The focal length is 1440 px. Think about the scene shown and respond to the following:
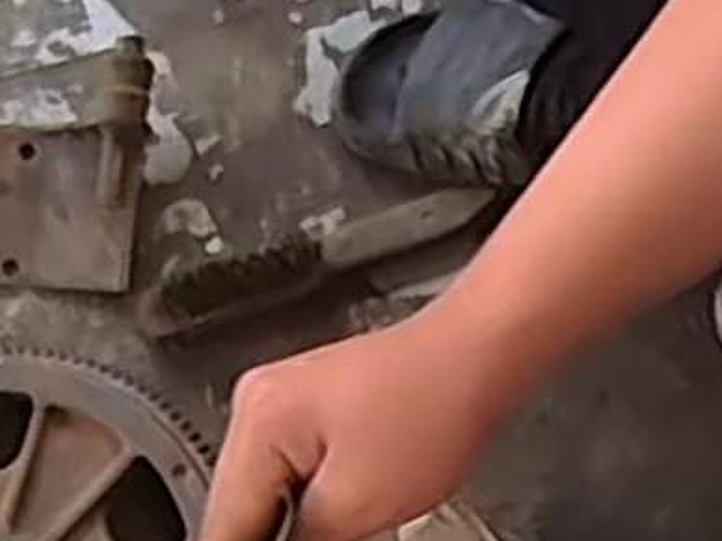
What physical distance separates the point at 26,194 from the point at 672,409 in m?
0.427

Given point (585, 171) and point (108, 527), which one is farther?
point (108, 527)

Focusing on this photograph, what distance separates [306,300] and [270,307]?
0.023m

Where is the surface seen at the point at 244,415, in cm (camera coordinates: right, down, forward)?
(-4.1, 5.1, 50.2)

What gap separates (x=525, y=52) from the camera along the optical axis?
0.850 m

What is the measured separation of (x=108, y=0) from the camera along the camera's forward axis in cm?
98.1

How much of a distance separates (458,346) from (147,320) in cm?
42.4

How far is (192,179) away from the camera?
3.075 feet

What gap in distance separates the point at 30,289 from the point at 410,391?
1.581 feet

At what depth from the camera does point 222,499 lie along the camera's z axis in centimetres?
49.9

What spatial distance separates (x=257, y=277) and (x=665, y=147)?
440 millimetres

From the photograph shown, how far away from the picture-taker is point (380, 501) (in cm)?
48.9

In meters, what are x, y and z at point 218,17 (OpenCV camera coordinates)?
(-0.097, -0.172, 0.974)

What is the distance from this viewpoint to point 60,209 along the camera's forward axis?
911mm

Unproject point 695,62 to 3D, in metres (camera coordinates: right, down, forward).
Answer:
(0.113, -0.071, 0.487)

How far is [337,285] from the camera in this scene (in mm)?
905

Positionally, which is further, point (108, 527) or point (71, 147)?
point (71, 147)

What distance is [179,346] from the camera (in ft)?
2.957

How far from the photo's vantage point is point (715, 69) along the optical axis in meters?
0.481

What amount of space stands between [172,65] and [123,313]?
17.8 centimetres

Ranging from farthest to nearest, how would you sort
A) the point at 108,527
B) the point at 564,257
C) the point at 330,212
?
1. the point at 330,212
2. the point at 108,527
3. the point at 564,257

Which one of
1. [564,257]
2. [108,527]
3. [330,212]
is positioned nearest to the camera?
[564,257]
